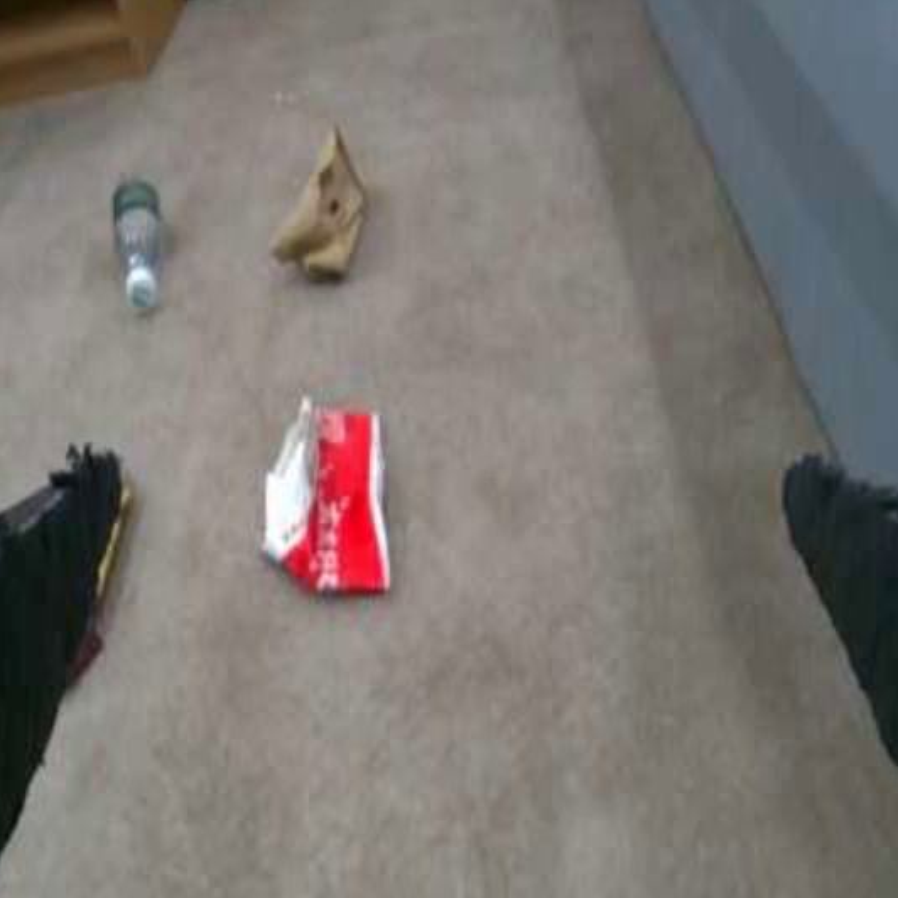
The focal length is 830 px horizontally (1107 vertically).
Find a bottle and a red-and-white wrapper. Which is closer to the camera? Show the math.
Bottle: at (137, 240), depth ≈ 95.1 cm
Red-and-white wrapper: at (326, 498), depth ≈ 66.9 cm
Compare the depths: 66.9 < 95.1
Answer: red-and-white wrapper
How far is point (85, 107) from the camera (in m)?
1.374
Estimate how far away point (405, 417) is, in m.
0.746
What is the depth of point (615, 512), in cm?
63.7
